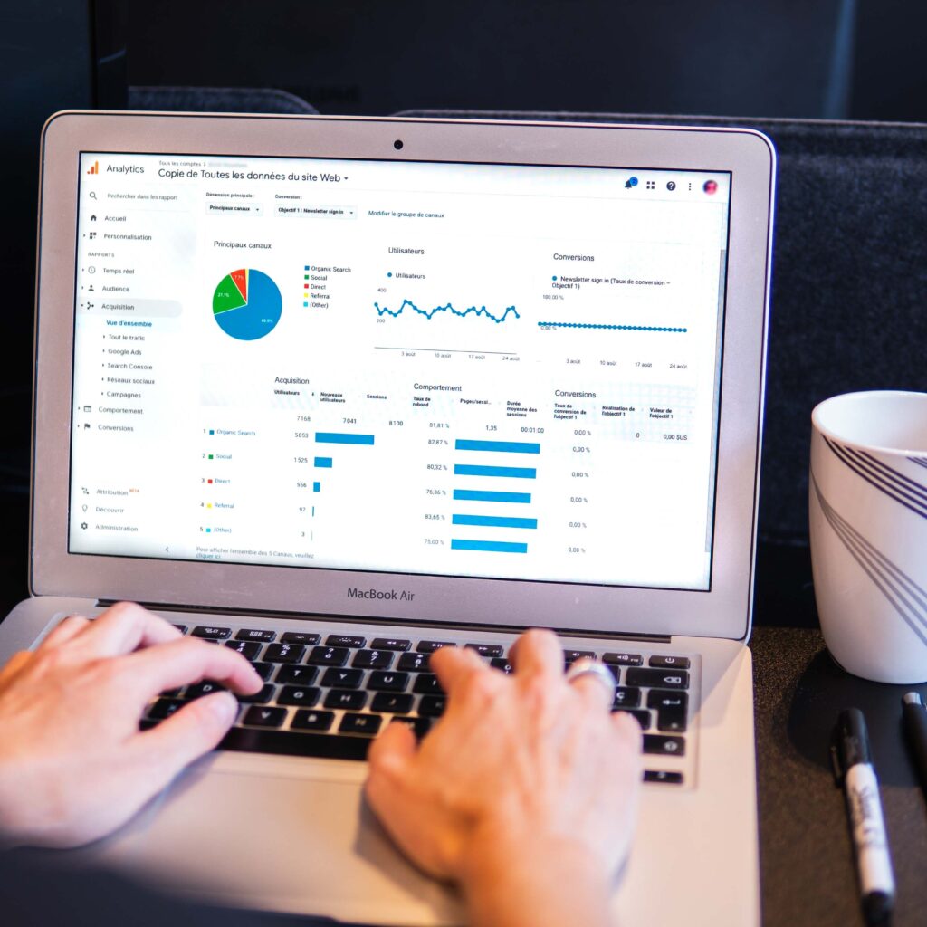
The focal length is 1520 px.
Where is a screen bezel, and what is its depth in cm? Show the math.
Location: (425, 590)
Opposite edges: (36, 357), (759, 385)
Apparent size = sqrt((759 - 36)^2 + (385 - 357)^2) = 724 px
Actual size ≈ 32.8 cm
Distance = focal length * actual size / apparent size = 1520 * 32.8 / 724 = 68.9 cm
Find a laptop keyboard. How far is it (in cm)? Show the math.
Location: (406, 692)
Opposite edges: (160, 695), (687, 702)
Apparent size = sqrt((687 - 160)^2 + (702 - 695)^2) = 527 px
Actual size ≈ 22.3 cm
Distance = focal length * actual size / apparent size = 1520 * 22.3 / 527 = 64.3 cm
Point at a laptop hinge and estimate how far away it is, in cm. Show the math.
Location: (388, 622)
Opposite edges: (97, 604), (666, 641)
Apparent size = sqrt((666 - 97)^2 + (641 - 604)^2) = 570 px
Actual size ≈ 26.1 cm
Distance = focal length * actual size / apparent size = 1520 * 26.1 / 570 = 69.6 cm
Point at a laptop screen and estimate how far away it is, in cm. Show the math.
Location: (397, 365)
Opposite edges: (78, 351), (718, 379)
Apparent size = sqrt((718 - 78)^2 + (379 - 351)^2) = 641 px
Actual size ≈ 29.1 cm
Distance = focal length * actual size / apparent size = 1520 * 29.1 / 641 = 69.0 cm
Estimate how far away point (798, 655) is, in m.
0.702
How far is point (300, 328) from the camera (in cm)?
69.3
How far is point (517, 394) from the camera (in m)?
0.683
